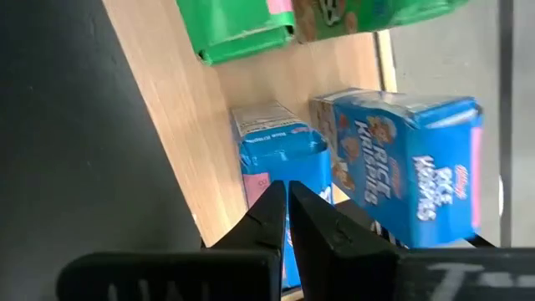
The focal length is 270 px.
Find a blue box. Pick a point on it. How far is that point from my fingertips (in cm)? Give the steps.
Where the fingertips would meet: pixel (292, 197), depth ≈ 10.9 cm
Blue box: pixel (404, 137), depth ≈ 12.7 cm
Forward = object depth - fingertip depth = 12.7 - 10.9 = 1.8 cm
Right of the fingertips ≈ 5.4 cm
Down from the fingertips ≈ -2.5 cm
Straight-line distance = sqrt(forward^2 + right^2 + down^2) = sqrt(1.8^2 + 5.4^2 + (-2.5)^2) = 6.2 cm
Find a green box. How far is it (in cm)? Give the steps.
Pixel: (236, 28)
Opposite edges: (188, 32), (292, 32)
Apparent size = 292 - 188 = 104 px
True size ≈ 3.8 cm
Distance = focal length * true size / apparent size = 270 * 3.8 / 104 = 9.9 cm
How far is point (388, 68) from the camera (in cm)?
23.9
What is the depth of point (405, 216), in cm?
14.2
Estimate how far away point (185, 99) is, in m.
0.217
